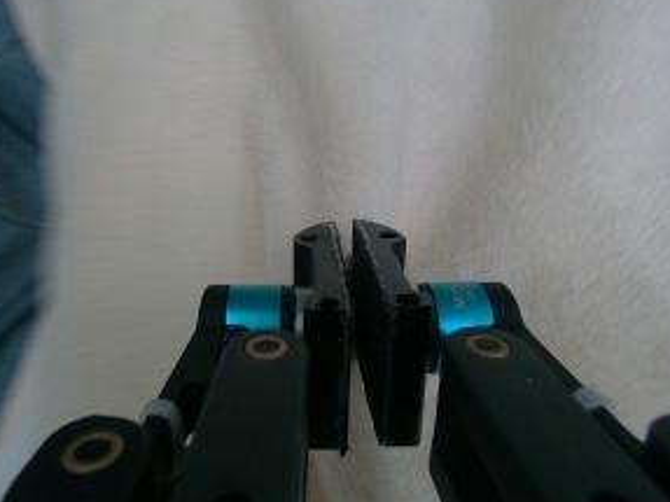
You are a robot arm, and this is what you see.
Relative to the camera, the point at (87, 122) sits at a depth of 6 inches.
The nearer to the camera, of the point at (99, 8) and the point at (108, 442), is the point at (108, 442).
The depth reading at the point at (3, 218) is 9 inches.
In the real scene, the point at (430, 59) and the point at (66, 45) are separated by 7 inches, point to point.
